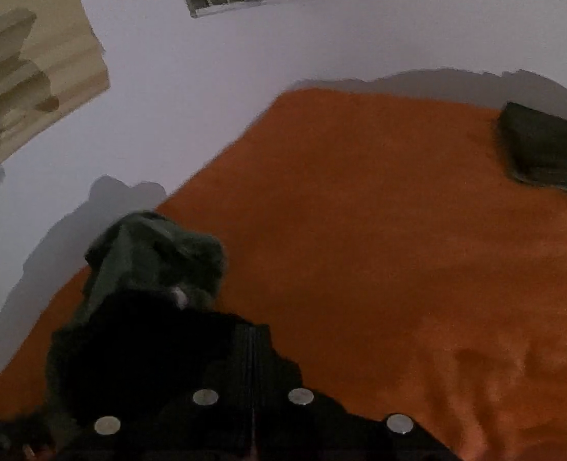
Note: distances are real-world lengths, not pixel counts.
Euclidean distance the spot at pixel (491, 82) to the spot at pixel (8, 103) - 143.8 cm.
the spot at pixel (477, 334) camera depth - 35.5 cm.
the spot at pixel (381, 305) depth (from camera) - 42.6 cm.
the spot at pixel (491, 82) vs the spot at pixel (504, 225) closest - The spot at pixel (504, 225).
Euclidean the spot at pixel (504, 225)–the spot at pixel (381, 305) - 30.1 cm.
